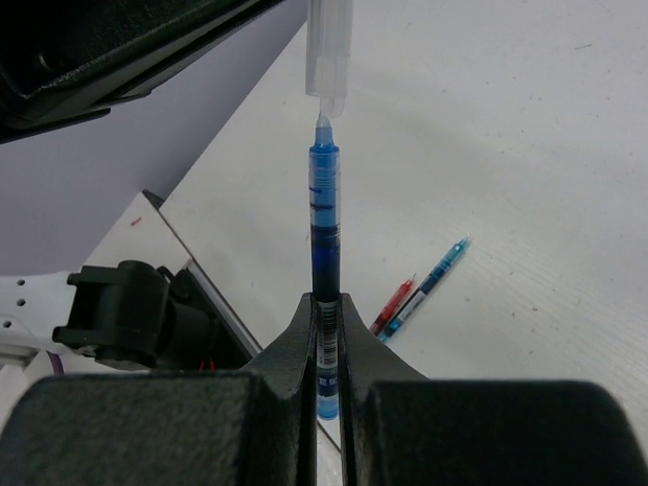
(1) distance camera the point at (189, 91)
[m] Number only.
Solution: 0.597
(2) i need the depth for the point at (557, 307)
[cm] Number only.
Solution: 29.5
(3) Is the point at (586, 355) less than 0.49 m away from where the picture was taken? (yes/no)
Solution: yes
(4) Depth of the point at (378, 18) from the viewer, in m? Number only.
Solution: 0.518
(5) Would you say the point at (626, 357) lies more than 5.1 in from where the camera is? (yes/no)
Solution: yes
